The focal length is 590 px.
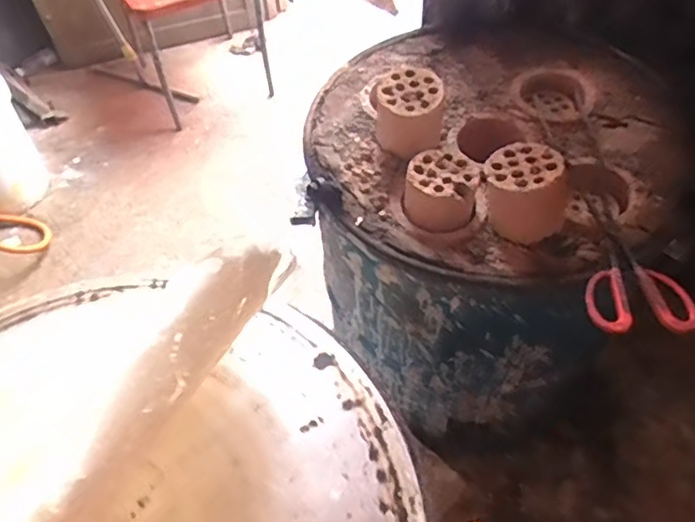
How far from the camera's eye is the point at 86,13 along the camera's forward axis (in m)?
1.99

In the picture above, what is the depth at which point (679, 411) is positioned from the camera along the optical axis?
1399 mm

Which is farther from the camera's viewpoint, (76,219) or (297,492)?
(76,219)

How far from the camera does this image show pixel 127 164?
186.5 centimetres

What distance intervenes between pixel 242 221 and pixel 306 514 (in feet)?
4.23

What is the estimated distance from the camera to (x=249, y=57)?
2272 millimetres

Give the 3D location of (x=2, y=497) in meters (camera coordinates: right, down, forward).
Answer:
(-0.329, 0.226, 0.565)

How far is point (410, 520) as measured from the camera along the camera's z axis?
0.56 m

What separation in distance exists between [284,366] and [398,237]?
0.26 metres

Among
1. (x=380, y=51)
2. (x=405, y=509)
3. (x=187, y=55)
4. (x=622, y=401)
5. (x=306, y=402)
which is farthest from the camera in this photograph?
(x=187, y=55)

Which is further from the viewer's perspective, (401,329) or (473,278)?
(401,329)

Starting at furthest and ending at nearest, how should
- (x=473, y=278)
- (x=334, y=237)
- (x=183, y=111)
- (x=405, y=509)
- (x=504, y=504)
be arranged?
1. (x=183, y=111)
2. (x=504, y=504)
3. (x=334, y=237)
4. (x=473, y=278)
5. (x=405, y=509)

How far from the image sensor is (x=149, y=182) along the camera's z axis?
1841 mm

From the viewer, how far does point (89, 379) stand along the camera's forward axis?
645mm

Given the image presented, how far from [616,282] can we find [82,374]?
0.62 m

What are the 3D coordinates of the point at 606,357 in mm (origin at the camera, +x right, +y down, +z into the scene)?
(609, 228, 1392)

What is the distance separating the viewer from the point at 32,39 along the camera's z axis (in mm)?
2095

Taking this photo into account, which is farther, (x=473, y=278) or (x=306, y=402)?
(x=473, y=278)

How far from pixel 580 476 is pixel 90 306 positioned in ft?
3.50

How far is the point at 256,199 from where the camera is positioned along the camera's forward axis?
1.82m

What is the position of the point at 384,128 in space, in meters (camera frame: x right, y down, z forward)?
(0.056, -0.201, 0.899)

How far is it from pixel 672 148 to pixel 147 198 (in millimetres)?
1419

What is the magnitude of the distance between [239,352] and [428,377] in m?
0.45
